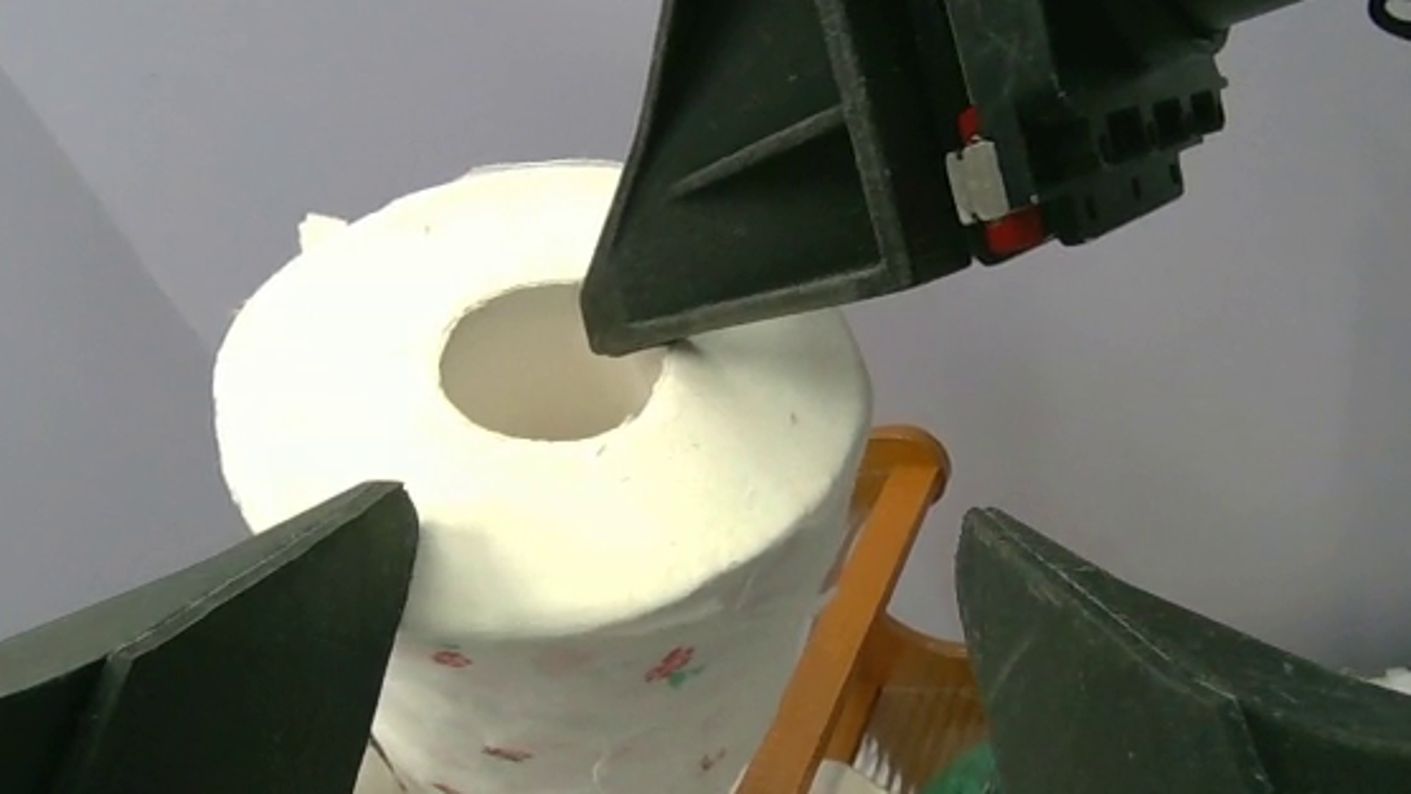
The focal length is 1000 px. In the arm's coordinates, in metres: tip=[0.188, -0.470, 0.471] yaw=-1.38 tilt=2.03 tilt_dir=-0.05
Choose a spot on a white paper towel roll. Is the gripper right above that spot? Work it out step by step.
White paper towel roll: at (633, 518)
Going straight down, the gripper lands at: (673, 565)
Gap right in the image ≈ -0.004 m
Gap up in the image ≈ 0.007 m
Image right, in the arm's axes = (cos(yaw), sin(yaw)) = (cos(-1.38), sin(-1.38)) = (0.190, -0.982)
Image up, in the arm's axes = (-sin(yaw), cos(yaw)) = (0.982, 0.190)
Move = gap right · image right + gap up · image up = -0.004 · (0.190, -0.982) + 0.007 · (0.982, 0.190) = (0.006, 0.005) m
Target = tip + move = (0.188, -0.470) + (0.006, 0.005) = (0.194, -0.465) m
Distance to move = √(0.006² + 0.005²) = 0.008 m
Lined up (within 0.02 m)? 0.008 < 0.02, so yes
